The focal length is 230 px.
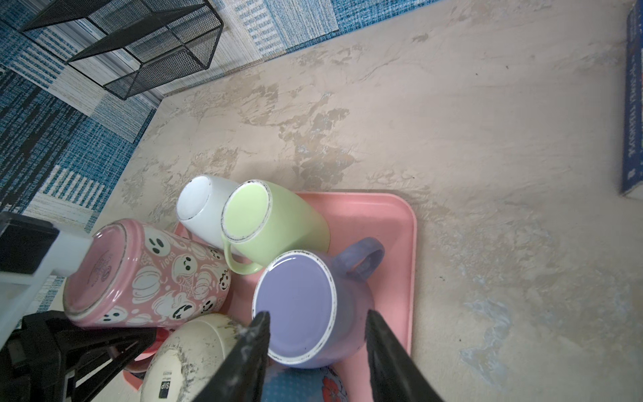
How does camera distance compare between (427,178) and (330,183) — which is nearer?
(427,178)

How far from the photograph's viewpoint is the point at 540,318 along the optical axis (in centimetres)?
17.4

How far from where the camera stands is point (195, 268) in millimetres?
234

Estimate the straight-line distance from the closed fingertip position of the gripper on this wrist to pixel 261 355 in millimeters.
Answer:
24

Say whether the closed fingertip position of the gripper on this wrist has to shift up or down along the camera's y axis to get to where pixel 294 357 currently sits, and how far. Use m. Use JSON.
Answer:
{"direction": "down", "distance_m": 0.050}

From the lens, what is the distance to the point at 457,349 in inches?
7.36

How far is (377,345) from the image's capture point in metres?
0.08

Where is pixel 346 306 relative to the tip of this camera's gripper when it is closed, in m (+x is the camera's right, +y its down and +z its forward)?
(0.022, 0.024, 0.071)

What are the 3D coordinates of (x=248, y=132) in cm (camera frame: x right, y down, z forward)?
(-13.4, -11.8, 43.4)

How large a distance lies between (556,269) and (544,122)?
0.450 ft

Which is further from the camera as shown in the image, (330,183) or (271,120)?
(271,120)

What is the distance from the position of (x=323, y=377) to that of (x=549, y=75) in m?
0.36

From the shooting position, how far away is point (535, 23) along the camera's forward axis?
27.4 cm

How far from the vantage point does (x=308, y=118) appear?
37.8 cm

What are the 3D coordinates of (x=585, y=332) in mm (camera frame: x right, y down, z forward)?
(193, 91, 162)

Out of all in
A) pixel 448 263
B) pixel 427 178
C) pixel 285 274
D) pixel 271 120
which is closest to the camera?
pixel 285 274

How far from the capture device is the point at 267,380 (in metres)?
0.16

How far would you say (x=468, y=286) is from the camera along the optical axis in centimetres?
20.0

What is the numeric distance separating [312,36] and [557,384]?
581 mm

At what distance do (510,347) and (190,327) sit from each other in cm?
27.0

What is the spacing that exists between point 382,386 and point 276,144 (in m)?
0.35

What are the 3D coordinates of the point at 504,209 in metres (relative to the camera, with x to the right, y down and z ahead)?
(0.175, 0.010, 0.212)

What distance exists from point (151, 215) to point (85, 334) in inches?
12.80

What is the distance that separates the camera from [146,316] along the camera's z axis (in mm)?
201

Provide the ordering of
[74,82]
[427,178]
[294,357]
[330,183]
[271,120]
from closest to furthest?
[294,357] < [427,178] < [330,183] < [271,120] < [74,82]

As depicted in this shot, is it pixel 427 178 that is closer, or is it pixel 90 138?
pixel 427 178

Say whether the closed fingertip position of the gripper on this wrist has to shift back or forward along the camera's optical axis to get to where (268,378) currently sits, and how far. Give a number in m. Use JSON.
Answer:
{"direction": "forward", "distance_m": 0.073}
